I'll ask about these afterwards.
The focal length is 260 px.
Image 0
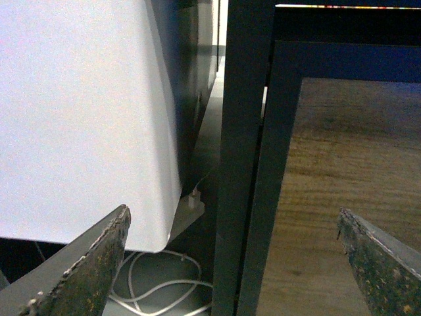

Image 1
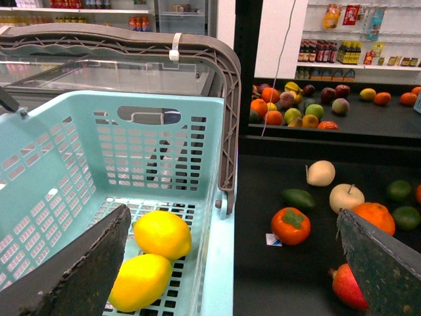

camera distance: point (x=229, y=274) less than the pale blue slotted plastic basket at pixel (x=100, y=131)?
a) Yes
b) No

a

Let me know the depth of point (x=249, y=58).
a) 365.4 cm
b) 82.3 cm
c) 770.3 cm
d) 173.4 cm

b

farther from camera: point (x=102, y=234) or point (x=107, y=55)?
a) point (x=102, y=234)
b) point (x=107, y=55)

b

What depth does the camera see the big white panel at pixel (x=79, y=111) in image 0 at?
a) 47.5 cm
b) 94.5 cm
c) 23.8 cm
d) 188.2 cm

c

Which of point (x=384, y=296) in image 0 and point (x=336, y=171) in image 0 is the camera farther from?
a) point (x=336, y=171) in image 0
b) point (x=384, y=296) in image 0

a

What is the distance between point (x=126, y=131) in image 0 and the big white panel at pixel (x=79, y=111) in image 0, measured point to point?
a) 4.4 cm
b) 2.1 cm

a

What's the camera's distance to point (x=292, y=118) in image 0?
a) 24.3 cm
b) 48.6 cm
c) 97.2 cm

a

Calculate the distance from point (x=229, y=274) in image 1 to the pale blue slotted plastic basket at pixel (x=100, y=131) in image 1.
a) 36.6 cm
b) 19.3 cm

a

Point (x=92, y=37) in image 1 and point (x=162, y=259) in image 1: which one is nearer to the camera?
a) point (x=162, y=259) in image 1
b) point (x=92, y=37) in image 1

b

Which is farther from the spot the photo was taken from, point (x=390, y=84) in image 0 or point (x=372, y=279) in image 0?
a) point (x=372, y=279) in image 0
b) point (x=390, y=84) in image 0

b

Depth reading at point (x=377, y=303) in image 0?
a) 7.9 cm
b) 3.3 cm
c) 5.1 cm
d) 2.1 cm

a

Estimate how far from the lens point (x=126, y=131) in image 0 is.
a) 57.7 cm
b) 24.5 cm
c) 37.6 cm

b

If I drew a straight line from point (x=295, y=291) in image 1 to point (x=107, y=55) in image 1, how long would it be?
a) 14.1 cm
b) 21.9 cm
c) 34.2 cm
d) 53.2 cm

d

